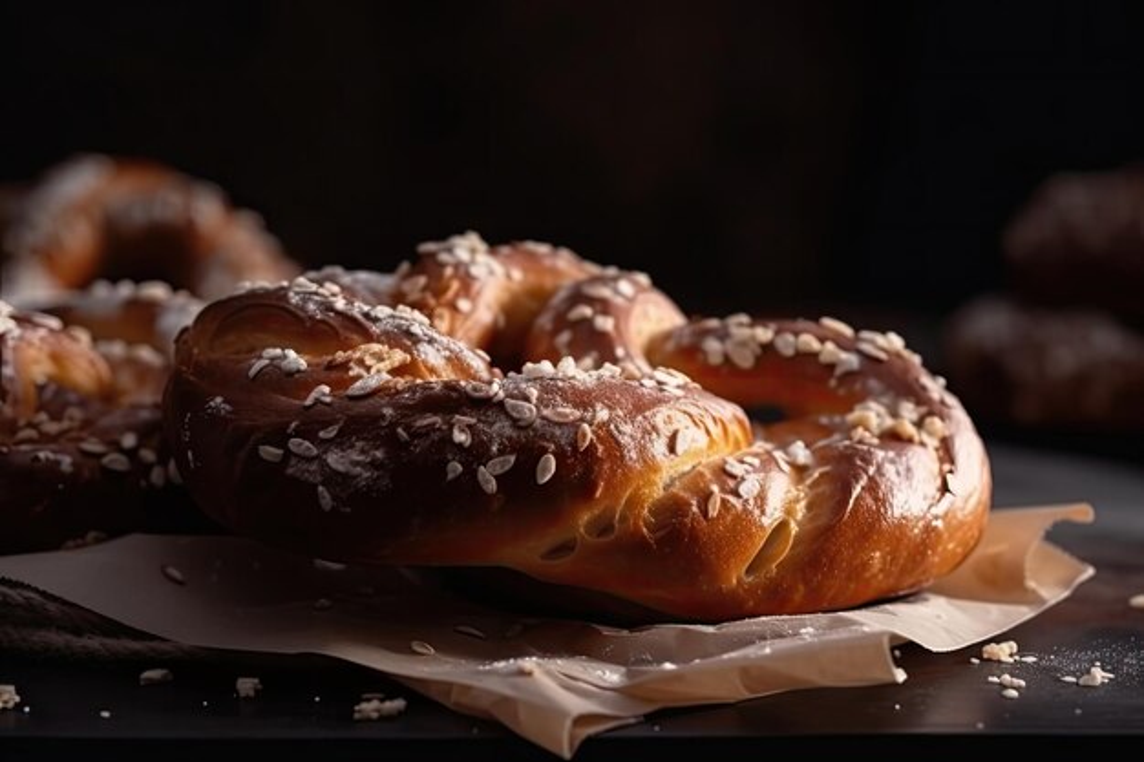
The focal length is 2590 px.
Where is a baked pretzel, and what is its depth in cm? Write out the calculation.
Pixel: (574, 441)
Edges: (172, 390), (984, 492)
Span in the image = √((984 − 172)² + (492 − 390)²) = 818 px
True span ≈ 13.0 cm
Depth = focal length × true span / span in the image = 2590 × 13.0 / 818 = 41.2 cm
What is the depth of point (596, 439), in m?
0.399
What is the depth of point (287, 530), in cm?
39.9
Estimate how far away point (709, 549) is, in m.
0.403
